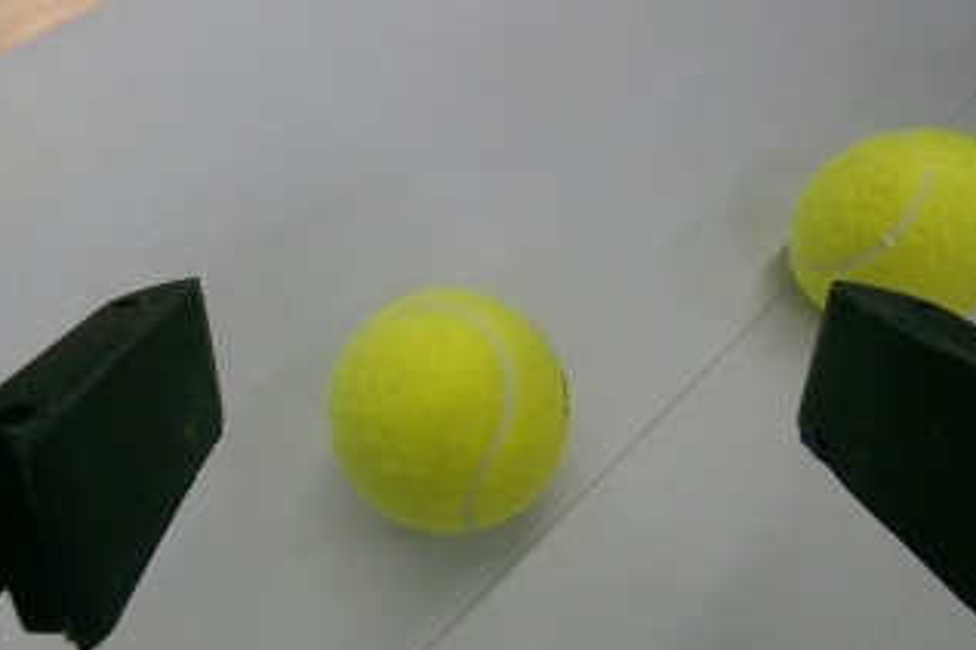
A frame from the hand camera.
Relative to the camera, the tennis ball @ (447, 392) sits at a depth of 15.7 cm.
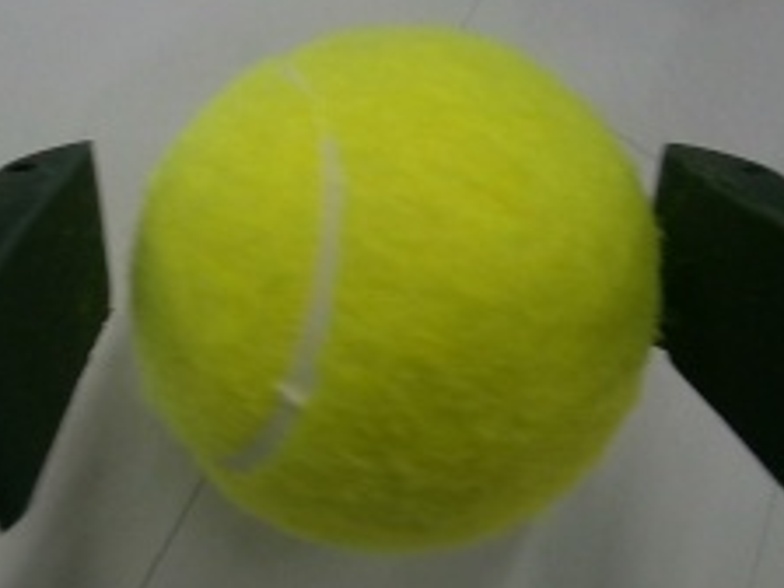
Relative to the camera, the tennis ball sits at a depth of 7.7 cm.
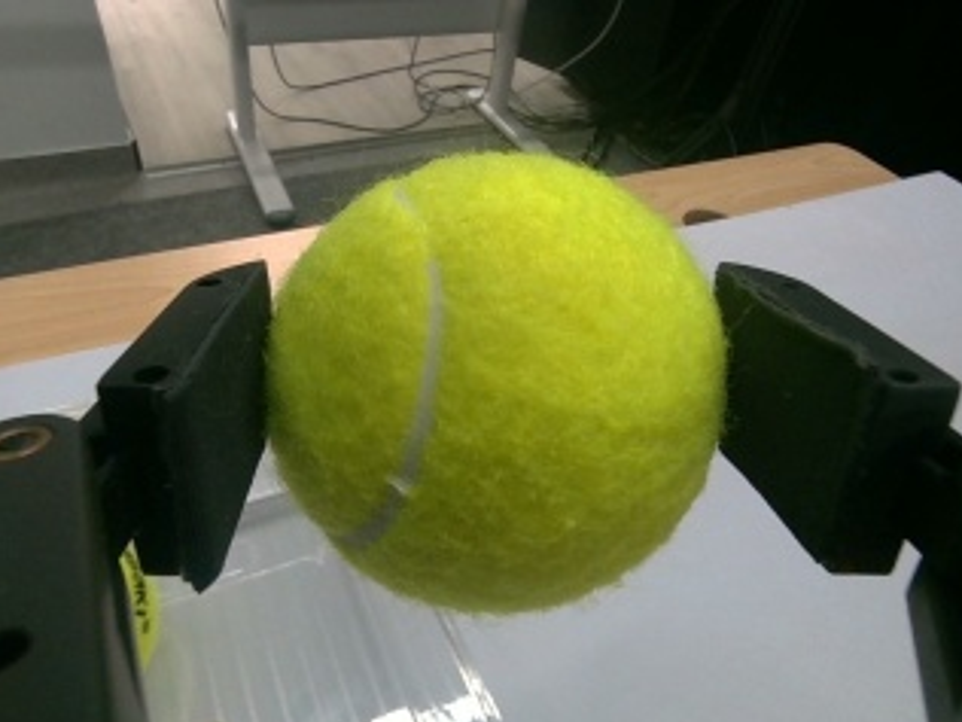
Relative to the camera, the tennis ball @ (497, 342) sits at a depth of 8.0 cm.
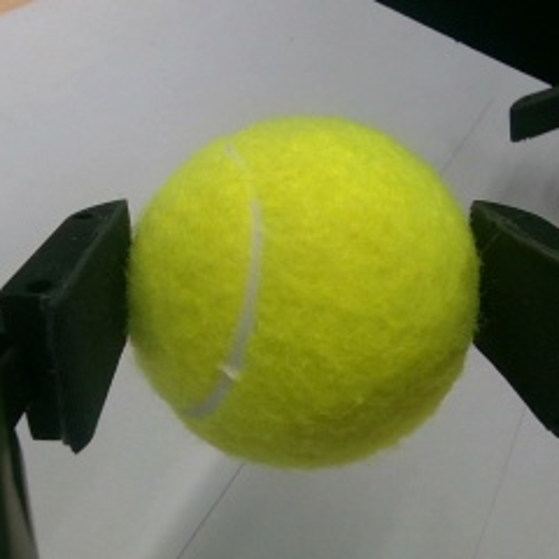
Relative to the camera, the tennis ball sits at a depth of 8.1 cm.
